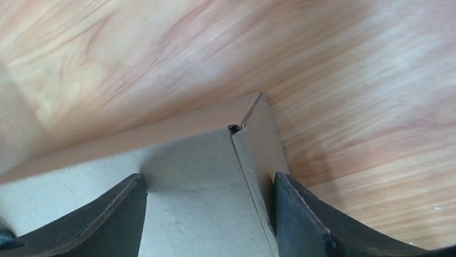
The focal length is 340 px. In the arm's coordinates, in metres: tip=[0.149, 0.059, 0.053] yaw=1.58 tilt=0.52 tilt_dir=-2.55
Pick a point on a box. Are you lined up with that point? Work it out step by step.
Box: pixel (206, 154)
Where the gripper would land: (193, 182)
Offset right in the picture ~ 0.009 m
Offset up in the picture ~ 0.019 m
Picture right, in the arm's axes = (cos(yaw), sin(yaw)) = (cos(1.58), sin(1.58)) = (-0.009, 1.000)
Picture up, in the arm's axes = (-sin(yaw), cos(yaw)) = (-1.000, -0.009)
Move = offset right * picture right + offset up * picture up = 0.009 * (-0.009, 1.000) + 0.019 * (-1.000, -0.009) = (-0.019, 0.009) m
New position = tip + move = (0.149, 0.059) + (-0.019, 0.009) = (0.130, 0.068) m
Distance to move = sqrt((-0.019)**2 + 0.009**2) = 0.021 m
Lined up (within 0.02 m)? 0.021 >= 0.02, so no
